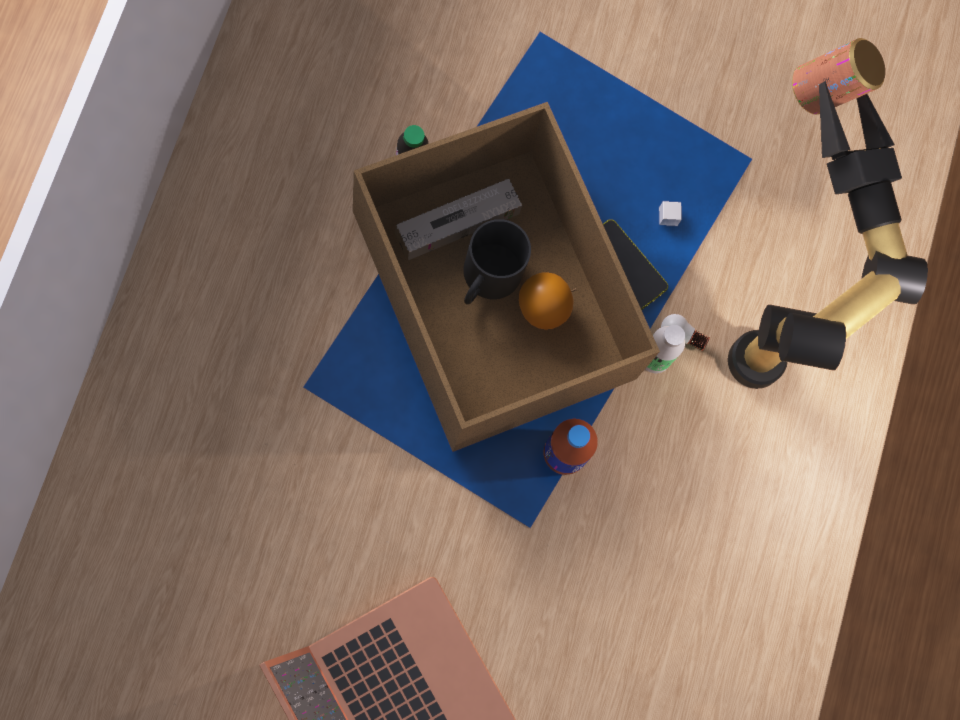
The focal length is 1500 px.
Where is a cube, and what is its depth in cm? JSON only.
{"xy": [670, 213], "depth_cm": 229.6}
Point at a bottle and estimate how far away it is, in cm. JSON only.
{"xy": [667, 347], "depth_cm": 215.5}
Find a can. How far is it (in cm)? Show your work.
Position in the image: (840, 75)
Opposite edges: (795, 95), (882, 57)
Size in the image = √((882 − 795)² + (95 − 57)²) = 95 px
Physical size ≈ 12.6 cm
Distance from the camera = focal length × physical size / size in the image = 1500 × 12.6 / 95 = 198.9 cm
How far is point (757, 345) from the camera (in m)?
2.178
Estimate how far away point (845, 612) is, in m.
3.022
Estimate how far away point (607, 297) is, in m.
2.215
